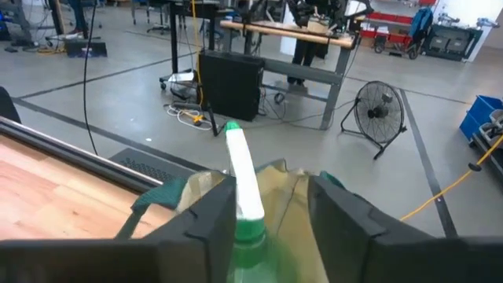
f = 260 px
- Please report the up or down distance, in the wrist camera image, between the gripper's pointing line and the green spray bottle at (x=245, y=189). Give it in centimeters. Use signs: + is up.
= -3.5
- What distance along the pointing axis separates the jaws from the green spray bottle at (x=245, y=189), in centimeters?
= 5.7
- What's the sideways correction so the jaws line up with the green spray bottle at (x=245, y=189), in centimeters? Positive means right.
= -1.4
